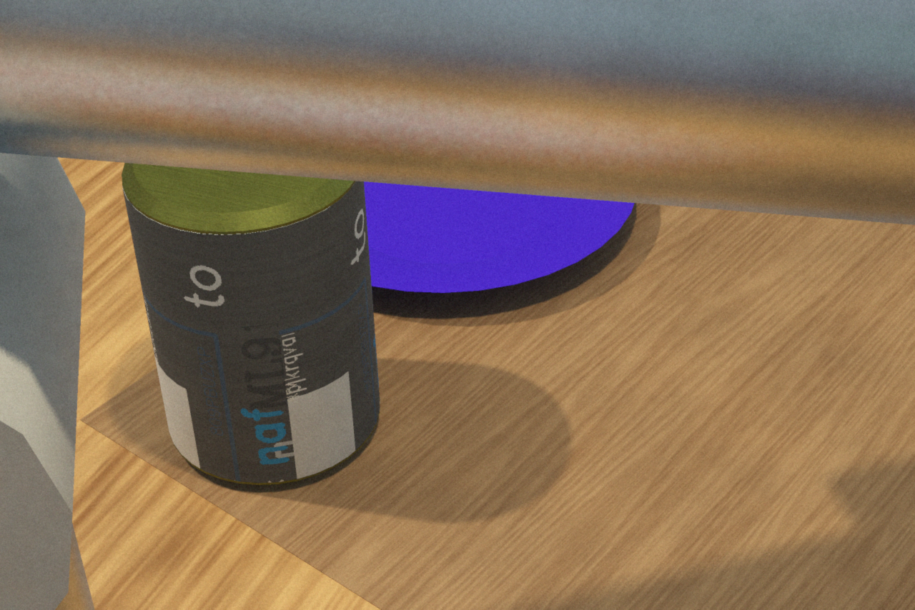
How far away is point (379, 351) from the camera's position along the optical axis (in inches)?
21.67

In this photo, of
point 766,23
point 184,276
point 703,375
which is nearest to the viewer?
point 766,23

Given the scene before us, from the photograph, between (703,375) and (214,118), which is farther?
(703,375)

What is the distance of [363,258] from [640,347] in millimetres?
130

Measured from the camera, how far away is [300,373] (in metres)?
0.465

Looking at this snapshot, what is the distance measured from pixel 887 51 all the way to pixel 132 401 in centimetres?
33.3

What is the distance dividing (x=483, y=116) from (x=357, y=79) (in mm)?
25

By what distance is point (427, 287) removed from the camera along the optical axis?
1.820 feet

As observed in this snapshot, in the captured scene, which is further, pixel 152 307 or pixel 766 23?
pixel 152 307

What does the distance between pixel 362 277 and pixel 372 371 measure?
4.2cm

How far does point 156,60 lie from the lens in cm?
23.0

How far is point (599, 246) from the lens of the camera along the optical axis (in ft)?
1.882

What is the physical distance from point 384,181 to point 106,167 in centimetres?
41.7

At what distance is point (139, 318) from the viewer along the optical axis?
0.570 m

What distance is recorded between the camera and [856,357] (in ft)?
1.775

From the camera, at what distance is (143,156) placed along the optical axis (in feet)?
0.822

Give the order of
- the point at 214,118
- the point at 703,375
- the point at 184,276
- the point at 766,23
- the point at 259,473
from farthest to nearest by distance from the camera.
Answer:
the point at 703,375
the point at 259,473
the point at 184,276
the point at 766,23
the point at 214,118

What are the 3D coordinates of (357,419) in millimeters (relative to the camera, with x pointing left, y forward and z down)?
(33, 494, 38)

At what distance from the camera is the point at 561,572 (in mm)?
461

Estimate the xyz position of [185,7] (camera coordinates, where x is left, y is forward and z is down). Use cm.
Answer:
(4.2, 22.8, -4.6)

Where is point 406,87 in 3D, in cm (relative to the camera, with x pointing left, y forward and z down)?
(0.9, 24.6, -3.6)

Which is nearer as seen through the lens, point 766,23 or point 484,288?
point 766,23

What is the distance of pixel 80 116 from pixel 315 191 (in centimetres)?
20.3
